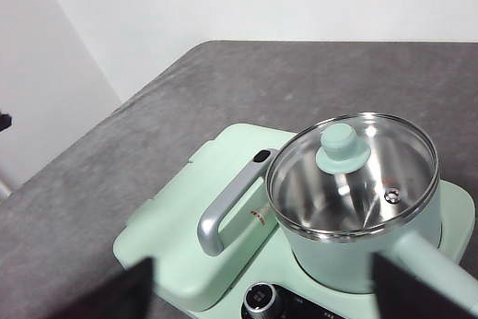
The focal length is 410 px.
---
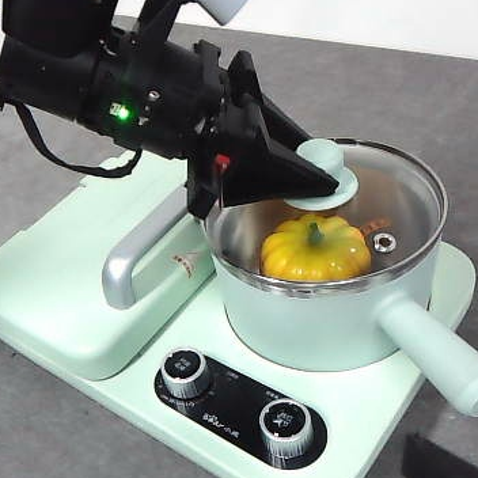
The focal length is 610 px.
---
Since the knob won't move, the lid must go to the left in the image to meet it.
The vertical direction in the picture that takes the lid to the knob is down.
